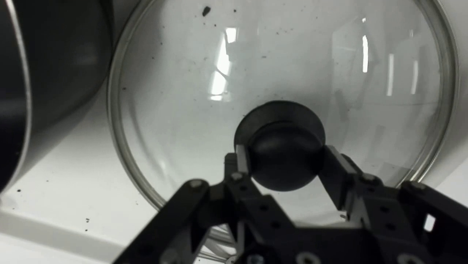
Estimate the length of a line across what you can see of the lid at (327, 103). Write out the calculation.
True size ≈ 26.3 cm
Opposite edges: (108, 103), (453, 103)
Size in the image = 453 - 108 = 345 px
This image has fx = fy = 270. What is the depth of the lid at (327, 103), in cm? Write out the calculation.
Distance from the camera = focal length × true size / size in the image = 270 × 26.3 / 345 = 20.6 cm
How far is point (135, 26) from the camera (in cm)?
19.0
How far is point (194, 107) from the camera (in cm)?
22.1
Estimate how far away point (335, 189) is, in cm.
14.6
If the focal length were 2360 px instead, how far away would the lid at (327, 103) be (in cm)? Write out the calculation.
Distance from the camera = focal length × true size / size in the image = 2360 × 26.3 / 345 = 179.9 cm
